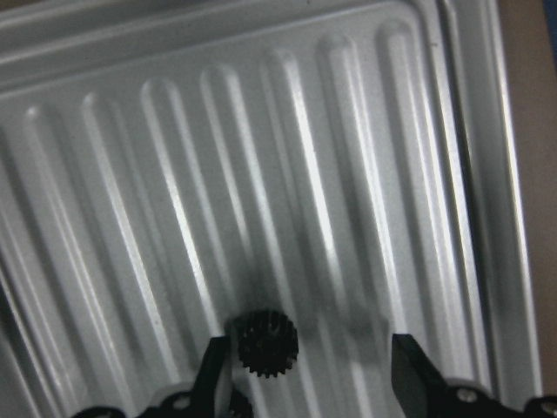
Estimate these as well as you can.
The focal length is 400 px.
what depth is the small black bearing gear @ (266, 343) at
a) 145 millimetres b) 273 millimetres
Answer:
a)
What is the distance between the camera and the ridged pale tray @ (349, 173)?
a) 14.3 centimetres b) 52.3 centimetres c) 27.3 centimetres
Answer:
a)
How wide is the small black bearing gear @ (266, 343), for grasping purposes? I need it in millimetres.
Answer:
21 millimetres
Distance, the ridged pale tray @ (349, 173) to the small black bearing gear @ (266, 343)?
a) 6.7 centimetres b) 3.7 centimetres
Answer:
a)
